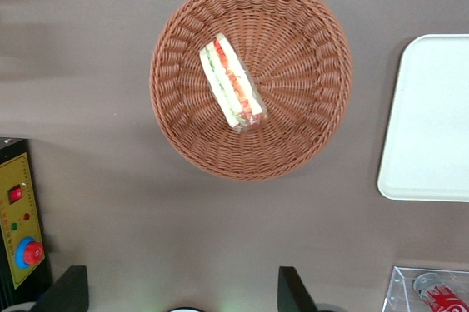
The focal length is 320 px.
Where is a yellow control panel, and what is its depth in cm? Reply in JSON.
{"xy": [16, 212], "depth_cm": 57.2}
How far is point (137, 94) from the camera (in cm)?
54.6
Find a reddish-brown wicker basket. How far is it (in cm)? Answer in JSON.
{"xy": [182, 130], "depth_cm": 52.6}
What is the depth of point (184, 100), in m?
0.528
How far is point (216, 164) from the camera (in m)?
0.528
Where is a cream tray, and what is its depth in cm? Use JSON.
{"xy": [433, 122], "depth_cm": 51.7}
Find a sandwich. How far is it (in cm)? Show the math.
Pixel: (230, 81)
Opposite edges: (212, 92), (247, 74)
Apparent span = √((247 - 212)² + (92 - 74)²) = 39 px
Physical span ≈ 5.2 cm
Depth = focal length · physical span / apparent span = 320 · 5.2 / 39 = 42.7 cm
